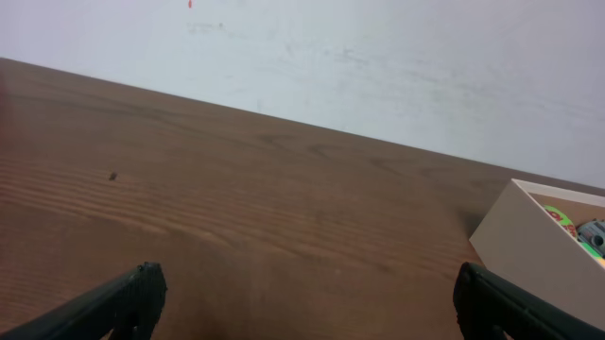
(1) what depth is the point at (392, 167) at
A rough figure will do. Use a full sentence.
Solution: From the viewpoint of this photo, the point at (392, 167) is 54 centimetres away.
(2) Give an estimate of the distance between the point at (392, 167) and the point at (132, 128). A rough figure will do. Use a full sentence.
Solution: The Euclidean distance from the point at (392, 167) to the point at (132, 128) measures 43 centimetres.
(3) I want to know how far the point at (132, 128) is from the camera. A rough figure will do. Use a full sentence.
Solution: The point at (132, 128) appears at a camera distance of 46 centimetres.
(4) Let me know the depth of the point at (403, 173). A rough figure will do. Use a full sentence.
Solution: The depth at the point at (403, 173) is 53 centimetres.
